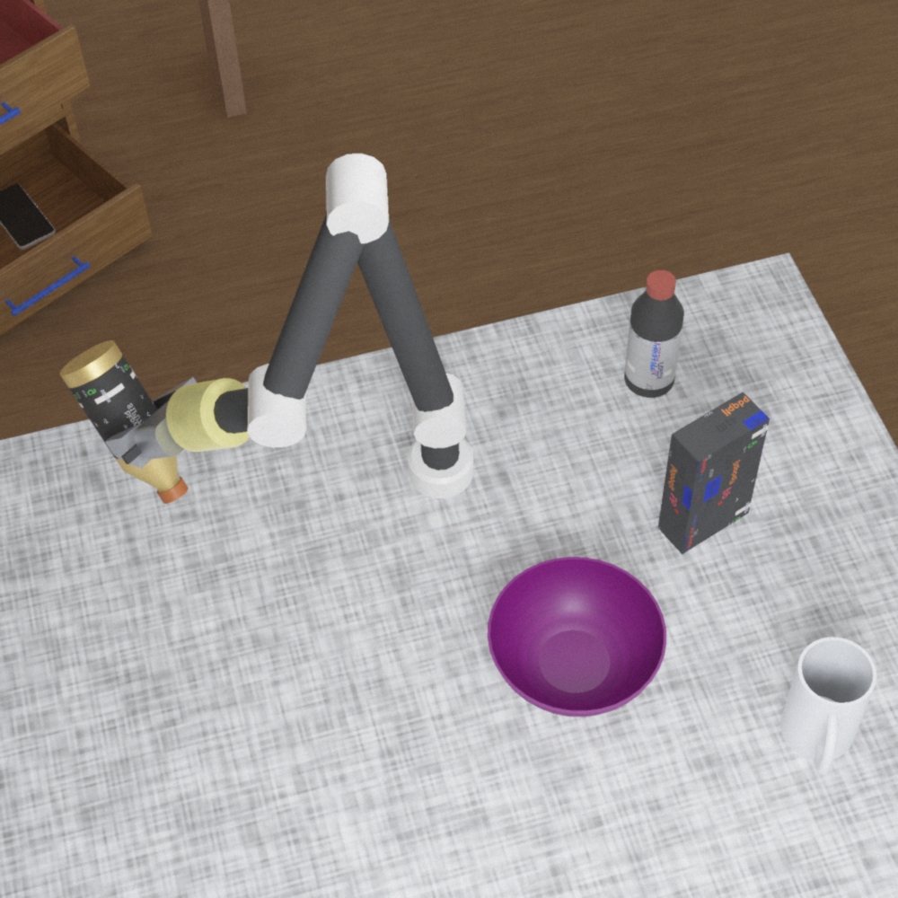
In this image, the depth of the box near (712, 471) is roughly 1.6 m.
From the lens, the bottle near (654, 338) is about 1.8 m away.
Seen from the camera, the bowl near (576, 636) lies at a depth of 1.7 m.
Checking the spot at (617, 640) against the spot at (671, 264), the farther from the camera turns out to be the spot at (671, 264).
